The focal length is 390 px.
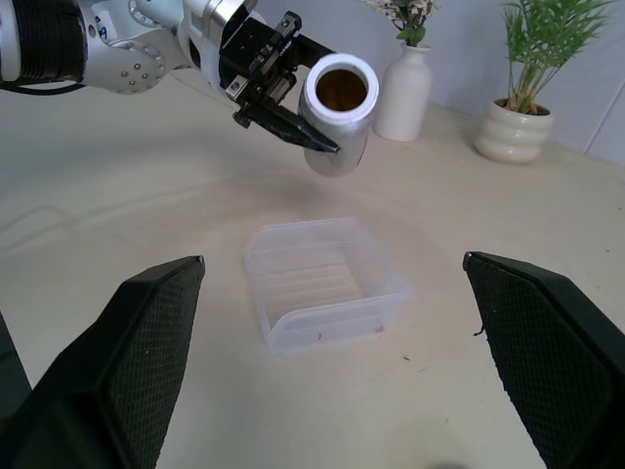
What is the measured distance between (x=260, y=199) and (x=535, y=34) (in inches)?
17.14

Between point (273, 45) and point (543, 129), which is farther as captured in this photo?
point (543, 129)

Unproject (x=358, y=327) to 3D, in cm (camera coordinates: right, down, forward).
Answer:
(3.6, 6.9, 27.8)

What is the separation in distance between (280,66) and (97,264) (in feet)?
0.72

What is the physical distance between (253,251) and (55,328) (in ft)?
0.50

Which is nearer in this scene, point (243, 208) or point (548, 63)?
point (243, 208)

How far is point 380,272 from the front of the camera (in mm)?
336

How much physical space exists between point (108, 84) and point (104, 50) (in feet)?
0.10

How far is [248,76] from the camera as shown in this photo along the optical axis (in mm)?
276

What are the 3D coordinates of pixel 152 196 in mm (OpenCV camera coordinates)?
(-166, -37, 408)

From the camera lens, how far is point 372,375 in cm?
26.0

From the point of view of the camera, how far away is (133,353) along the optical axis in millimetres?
62

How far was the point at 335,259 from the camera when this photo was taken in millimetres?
356

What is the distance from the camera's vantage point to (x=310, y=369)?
0.26 meters

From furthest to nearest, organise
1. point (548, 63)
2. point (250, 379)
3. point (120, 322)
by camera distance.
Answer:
point (548, 63) > point (250, 379) > point (120, 322)

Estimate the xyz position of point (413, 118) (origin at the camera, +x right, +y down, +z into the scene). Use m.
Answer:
(0.161, -0.175, 0.594)

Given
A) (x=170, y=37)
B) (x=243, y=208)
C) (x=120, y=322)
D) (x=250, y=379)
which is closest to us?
(x=120, y=322)

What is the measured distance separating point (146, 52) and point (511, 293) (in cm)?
32.5

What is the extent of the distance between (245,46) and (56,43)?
0.435 feet

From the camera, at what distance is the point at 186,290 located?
3.53 inches

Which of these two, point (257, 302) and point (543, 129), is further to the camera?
point (543, 129)

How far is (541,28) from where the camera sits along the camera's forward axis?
506 mm

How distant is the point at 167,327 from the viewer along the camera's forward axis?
0.08 meters
